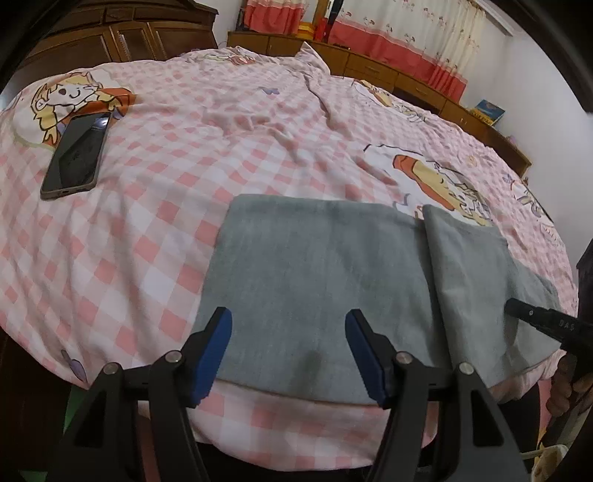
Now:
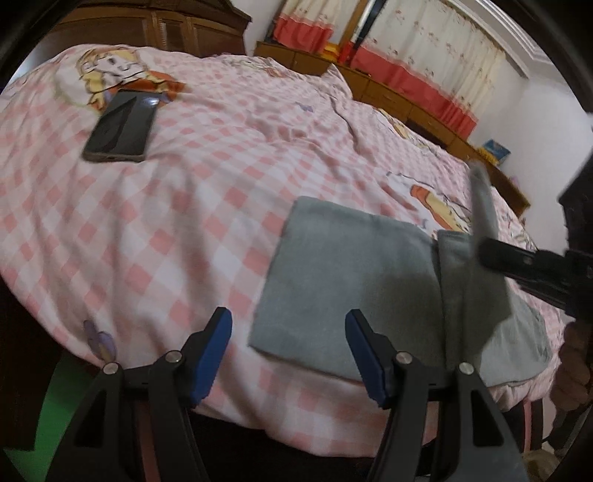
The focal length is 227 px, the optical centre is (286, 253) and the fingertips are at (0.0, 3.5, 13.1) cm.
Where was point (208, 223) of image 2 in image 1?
[138, 246]
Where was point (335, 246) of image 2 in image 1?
[281, 247]
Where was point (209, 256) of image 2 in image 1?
[138, 281]
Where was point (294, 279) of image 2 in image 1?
[230, 292]
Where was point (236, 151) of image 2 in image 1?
[175, 157]
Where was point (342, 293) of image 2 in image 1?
[290, 301]
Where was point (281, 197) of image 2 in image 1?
[215, 200]
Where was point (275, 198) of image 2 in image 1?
[208, 203]
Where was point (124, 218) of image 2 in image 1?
[72, 253]
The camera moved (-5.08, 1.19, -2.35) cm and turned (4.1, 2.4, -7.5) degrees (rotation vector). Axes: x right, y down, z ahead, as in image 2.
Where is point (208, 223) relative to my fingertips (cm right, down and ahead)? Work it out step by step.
Match in image 1: (138, 246)
Lens distortion: too large to triangulate
Depth by eye ~ 15.4 cm
Right of the camera ~ -5.6 cm
Down from the camera ~ -2.1 cm
Offset = (right, down, depth) - fingertips = (-5.6, -2.1, 15.4) - (0.0, 3.5, 13.1) = (-5.6, -5.6, 2.3) cm
Between the fingers? no
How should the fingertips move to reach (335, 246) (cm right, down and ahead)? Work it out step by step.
Match in image 1: (281, 247)
Lens distortion: small
Without the rotation = (281, 247) rotated by (-4.1, -2.4, 7.5) degrees = (271, 262)
Disparity in x = 271 - 335 = -64 px
Pixels from centre = 271 - 286 = -15 px
Depth = (focal length * move right - pixels from centre * move ahead) / disparity = (227 * (-5.08) - (-15) * (-2.35)) / (-64) = (-1153.16 - 35.25) / (-64) = -1188.41 / (-64) = 18.6 cm
Right of the camera = (x - centre x) * depth / focal length = (335 - 286) * 18.6 / 227 = 4.0 cm
Down from the camera = (y - centre y) * depth / focal length = (246 - 253) * 18.6 / 227 = -0.6 cm
Offset = (right, down, depth) - fingertips = (4.0, -0.6, 18.6) - (0.0, 3.5, 13.1) = (4.0, -4.1, 5.5) cm
Between the fingers? no
